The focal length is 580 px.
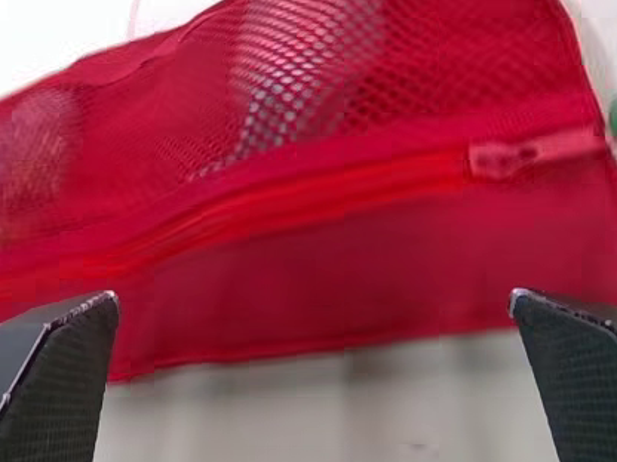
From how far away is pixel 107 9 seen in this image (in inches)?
13.34

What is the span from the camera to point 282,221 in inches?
5.65

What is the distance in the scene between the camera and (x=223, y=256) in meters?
0.148

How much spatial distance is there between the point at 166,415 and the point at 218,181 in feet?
0.213

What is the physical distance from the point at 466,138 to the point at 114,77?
0.160m

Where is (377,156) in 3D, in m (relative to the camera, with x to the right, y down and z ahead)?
(0.016, -0.017, 0.140)

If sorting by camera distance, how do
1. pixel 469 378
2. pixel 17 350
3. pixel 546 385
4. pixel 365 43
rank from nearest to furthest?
pixel 17 350
pixel 546 385
pixel 469 378
pixel 365 43

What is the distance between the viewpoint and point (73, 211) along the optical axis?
7.86 inches

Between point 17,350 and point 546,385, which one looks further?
point 546,385

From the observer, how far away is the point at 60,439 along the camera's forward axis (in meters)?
0.069

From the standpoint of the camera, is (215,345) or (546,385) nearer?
(546,385)

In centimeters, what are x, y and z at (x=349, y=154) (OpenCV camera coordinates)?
(0.9, -1.8, 14.3)

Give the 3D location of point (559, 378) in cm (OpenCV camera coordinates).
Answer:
(3.8, 2.2, 8.9)

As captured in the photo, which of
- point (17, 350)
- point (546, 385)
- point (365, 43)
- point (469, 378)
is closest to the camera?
point (17, 350)

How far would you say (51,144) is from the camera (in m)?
0.226

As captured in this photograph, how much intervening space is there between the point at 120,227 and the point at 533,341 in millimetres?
120

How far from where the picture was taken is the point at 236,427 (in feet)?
0.458

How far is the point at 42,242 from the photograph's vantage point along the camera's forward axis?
0.602 ft

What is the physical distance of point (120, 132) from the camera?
0.702 feet

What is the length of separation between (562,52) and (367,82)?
1.84 inches

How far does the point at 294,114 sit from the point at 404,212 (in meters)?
0.049

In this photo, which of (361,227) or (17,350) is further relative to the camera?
(361,227)
